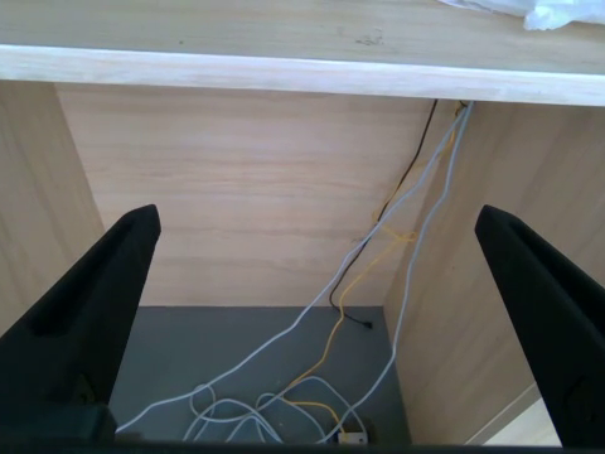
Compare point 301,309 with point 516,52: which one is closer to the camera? point 516,52
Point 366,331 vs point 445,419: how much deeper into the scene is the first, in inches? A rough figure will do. 12 in
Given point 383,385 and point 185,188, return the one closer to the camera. point 185,188
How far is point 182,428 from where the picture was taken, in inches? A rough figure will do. 38 in
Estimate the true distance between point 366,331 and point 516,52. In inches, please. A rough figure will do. 39 in
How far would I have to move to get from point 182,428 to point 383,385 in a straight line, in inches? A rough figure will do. 20 in
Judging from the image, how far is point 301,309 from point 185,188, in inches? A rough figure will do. 20 in
